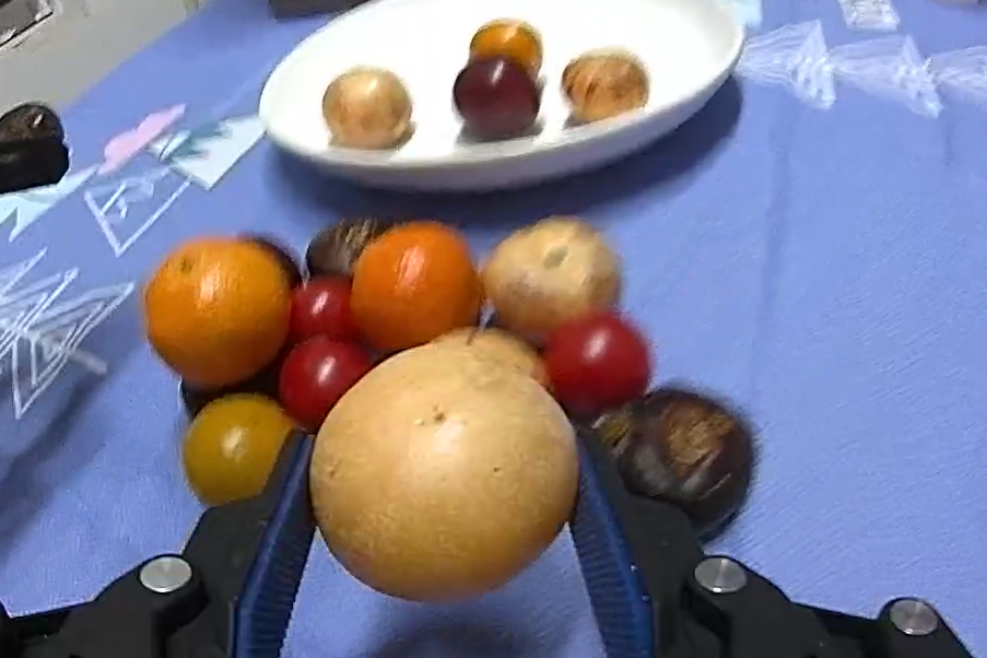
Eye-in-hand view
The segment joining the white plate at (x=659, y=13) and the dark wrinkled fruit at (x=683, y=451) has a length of 29.6 centimetres.
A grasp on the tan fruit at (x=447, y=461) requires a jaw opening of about 4.3 centimetres.
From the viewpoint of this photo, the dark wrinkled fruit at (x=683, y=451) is 15.4 centimetres away.
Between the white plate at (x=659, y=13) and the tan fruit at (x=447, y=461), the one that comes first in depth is the tan fruit.
